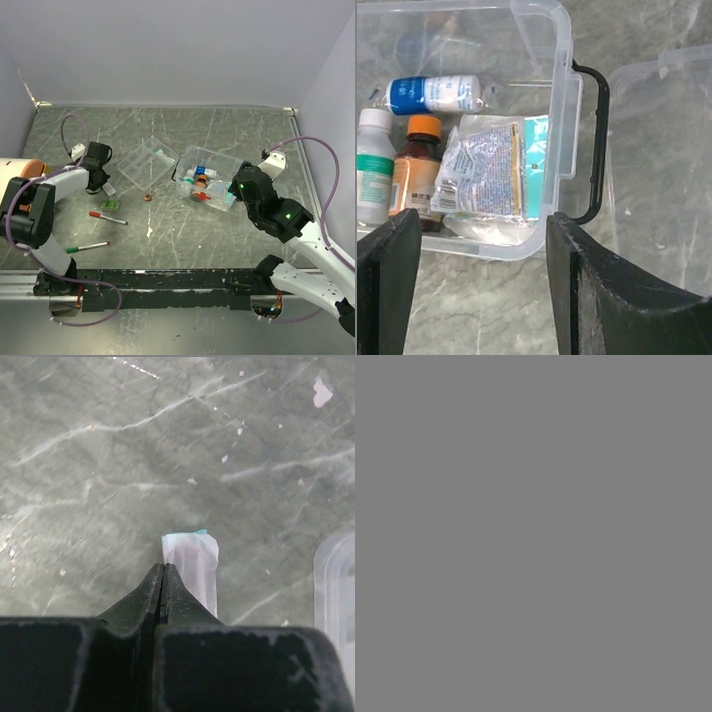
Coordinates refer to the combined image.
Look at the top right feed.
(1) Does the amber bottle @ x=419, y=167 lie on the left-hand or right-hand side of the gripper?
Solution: The side of the gripper that the amber bottle @ x=419, y=167 is on is the left.
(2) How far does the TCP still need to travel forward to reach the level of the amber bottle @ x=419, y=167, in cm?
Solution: Ignoring sideways offset, the amber bottle @ x=419, y=167 is ahead of the fingertips along the approach axis by 14.2 cm.
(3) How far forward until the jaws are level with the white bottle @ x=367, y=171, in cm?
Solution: In the pointing direction, the distance still to close between the jaws and the white bottle @ x=367, y=171 is 14.6 cm.
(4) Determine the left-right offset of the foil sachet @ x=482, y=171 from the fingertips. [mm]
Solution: The left-right offset of the foil sachet @ x=482, y=171 with respect to the end effector is 10 mm to the left.
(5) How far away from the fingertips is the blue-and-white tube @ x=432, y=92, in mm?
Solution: The distance separating the blue-and-white tube @ x=432, y=92 from the fingertips is 247 mm.
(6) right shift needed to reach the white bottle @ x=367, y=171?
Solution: No
